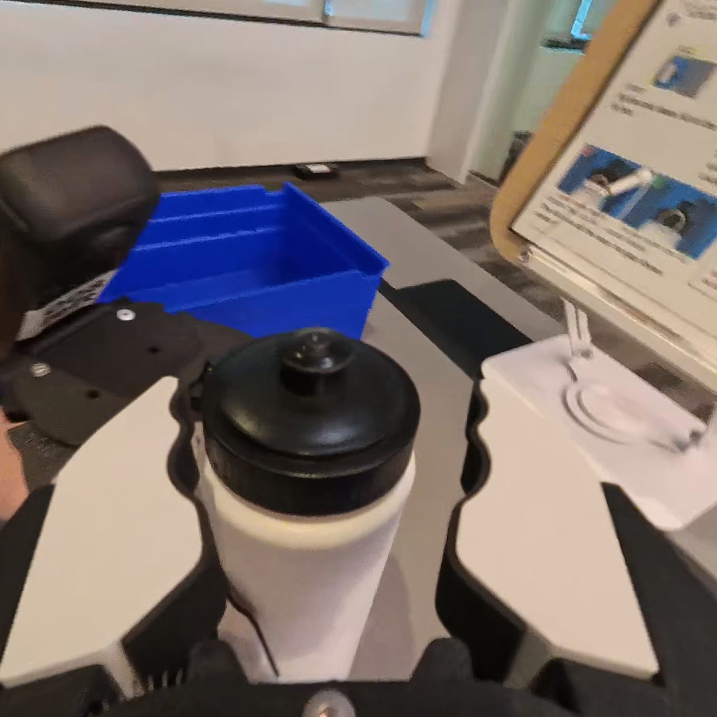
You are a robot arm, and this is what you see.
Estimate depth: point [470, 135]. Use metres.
3.268 metres

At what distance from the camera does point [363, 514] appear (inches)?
5.0 inches

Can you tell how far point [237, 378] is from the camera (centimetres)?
13.0 centimetres

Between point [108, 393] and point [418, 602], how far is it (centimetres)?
23.6 centimetres

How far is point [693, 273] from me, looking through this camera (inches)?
12.7 inches

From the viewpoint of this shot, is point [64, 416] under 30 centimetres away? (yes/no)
yes

